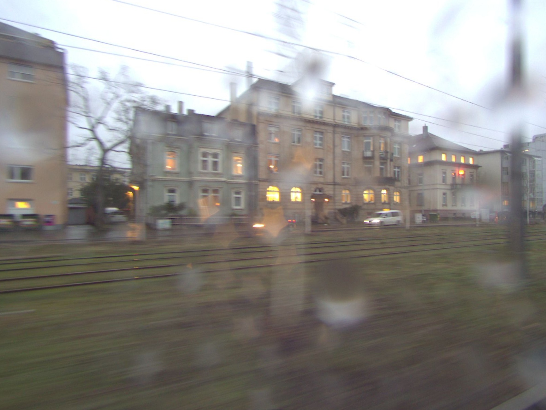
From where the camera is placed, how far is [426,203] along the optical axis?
198 feet

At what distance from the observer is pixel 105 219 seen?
108 ft

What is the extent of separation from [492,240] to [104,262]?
15.5m

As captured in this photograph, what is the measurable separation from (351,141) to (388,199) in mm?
9872

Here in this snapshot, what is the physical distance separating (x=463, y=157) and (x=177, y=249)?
213 ft

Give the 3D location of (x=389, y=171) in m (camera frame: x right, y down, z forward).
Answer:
(18.60, -5.17, 53.26)

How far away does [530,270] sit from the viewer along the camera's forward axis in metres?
7.44

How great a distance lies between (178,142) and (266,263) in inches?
1198

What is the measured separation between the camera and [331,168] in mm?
47526

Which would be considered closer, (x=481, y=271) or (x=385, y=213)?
(x=481, y=271)

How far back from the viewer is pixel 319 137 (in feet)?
154

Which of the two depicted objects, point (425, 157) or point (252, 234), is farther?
point (425, 157)

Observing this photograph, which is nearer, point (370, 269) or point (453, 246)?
point (370, 269)

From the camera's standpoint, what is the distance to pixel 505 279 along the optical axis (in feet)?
21.7

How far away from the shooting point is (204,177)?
121 ft

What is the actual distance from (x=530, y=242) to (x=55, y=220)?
3414 cm

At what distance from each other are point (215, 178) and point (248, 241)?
23557 millimetres

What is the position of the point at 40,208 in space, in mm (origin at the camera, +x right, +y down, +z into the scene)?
(-20215, 299, 29606)

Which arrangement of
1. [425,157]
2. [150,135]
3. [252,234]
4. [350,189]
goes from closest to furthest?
[252,234] < [150,135] < [350,189] < [425,157]

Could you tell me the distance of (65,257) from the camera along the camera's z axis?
35.3ft

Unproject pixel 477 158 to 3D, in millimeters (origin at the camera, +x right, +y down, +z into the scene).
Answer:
(44594, -9732, 72503)

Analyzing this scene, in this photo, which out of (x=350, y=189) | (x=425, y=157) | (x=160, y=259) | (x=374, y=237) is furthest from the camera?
(x=425, y=157)

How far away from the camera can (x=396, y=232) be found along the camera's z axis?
1994 cm
